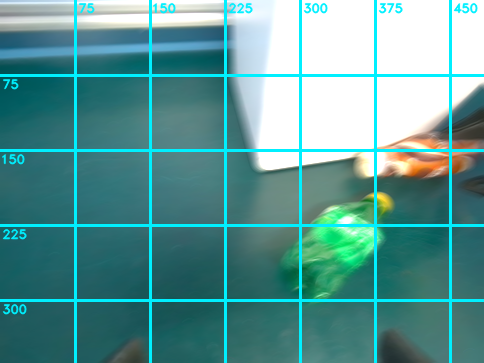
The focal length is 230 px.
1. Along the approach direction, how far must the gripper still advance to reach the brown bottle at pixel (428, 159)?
about 22.3 centimetres
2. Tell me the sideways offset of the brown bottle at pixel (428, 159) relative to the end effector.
right by 22.0 centimetres
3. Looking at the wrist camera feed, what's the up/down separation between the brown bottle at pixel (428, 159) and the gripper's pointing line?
up by 0.7 centimetres
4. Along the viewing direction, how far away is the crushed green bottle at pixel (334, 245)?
about 24.5 centimetres
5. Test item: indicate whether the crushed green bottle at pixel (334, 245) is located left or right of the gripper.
right
